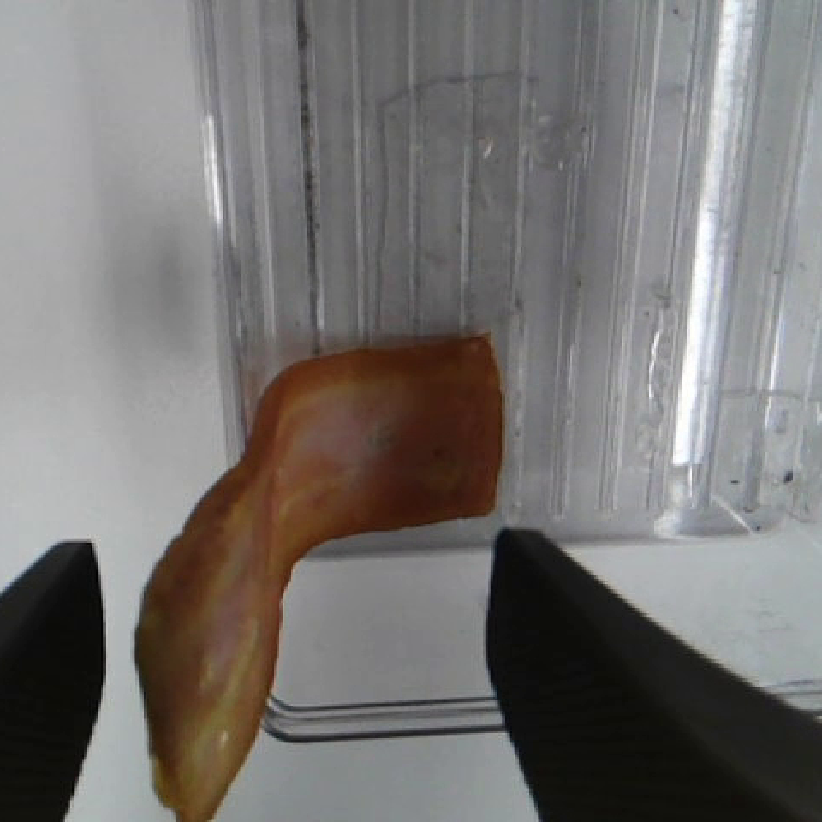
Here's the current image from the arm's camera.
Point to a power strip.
The camera can't see the power strip from here.

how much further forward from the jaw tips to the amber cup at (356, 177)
I can't spot any amber cup.

How far is the strip at (336, 471) beyond where the jaws currently end, along the gripper axis?
6.4 centimeters

